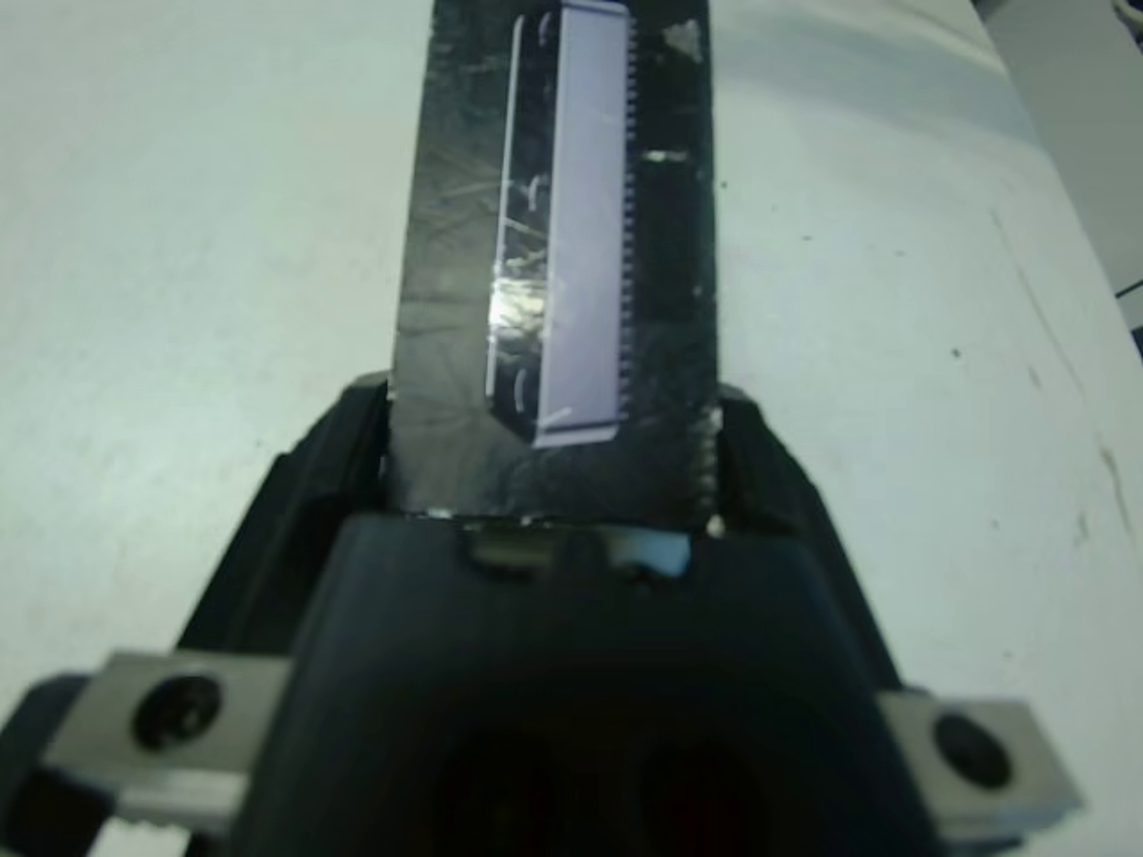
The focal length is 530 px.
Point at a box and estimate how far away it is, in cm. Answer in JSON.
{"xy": [554, 384], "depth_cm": 9.0}
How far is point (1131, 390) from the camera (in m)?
0.186
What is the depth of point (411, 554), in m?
0.054
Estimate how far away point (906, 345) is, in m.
0.160
